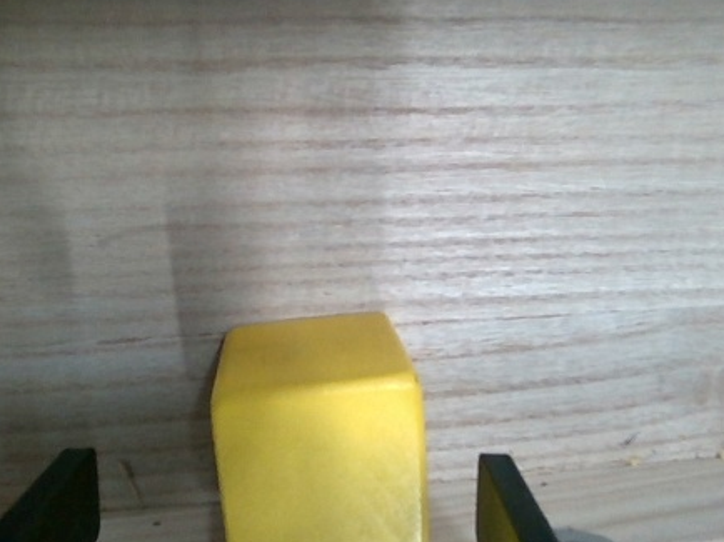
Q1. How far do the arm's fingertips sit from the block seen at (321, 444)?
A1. Something like 0.8 in.

